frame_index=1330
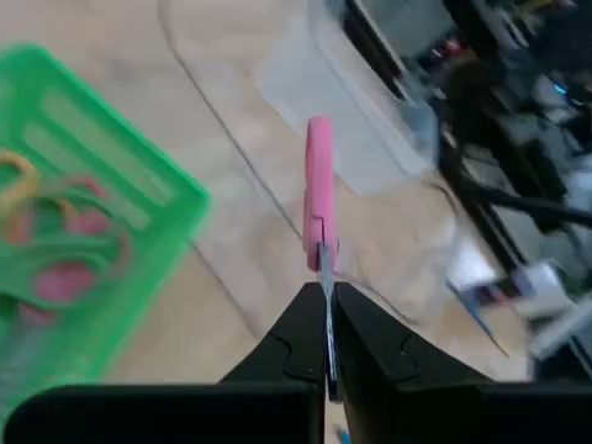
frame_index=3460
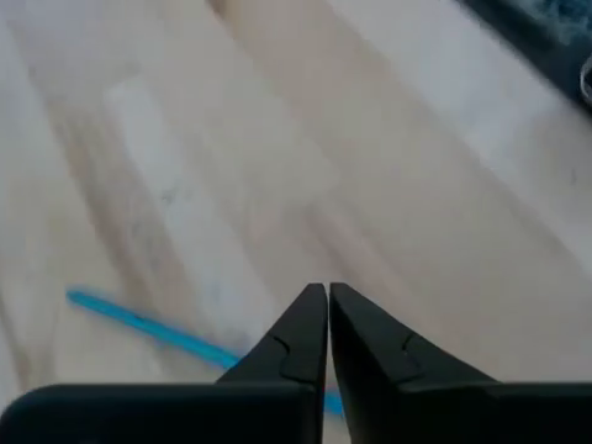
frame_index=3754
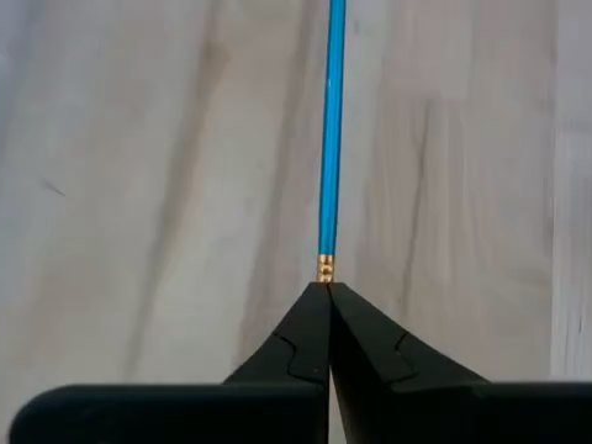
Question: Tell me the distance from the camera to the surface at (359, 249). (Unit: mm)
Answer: 190

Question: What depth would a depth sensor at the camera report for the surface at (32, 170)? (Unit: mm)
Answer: 188

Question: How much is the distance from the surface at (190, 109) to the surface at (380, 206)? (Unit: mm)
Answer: 106

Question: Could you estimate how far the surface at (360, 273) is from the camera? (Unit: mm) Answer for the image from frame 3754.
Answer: 187

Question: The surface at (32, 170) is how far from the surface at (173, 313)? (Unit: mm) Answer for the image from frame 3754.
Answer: 98

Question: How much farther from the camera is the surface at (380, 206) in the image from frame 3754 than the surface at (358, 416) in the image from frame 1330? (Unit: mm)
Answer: 120

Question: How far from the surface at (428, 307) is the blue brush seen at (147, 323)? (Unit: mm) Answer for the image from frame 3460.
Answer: 98

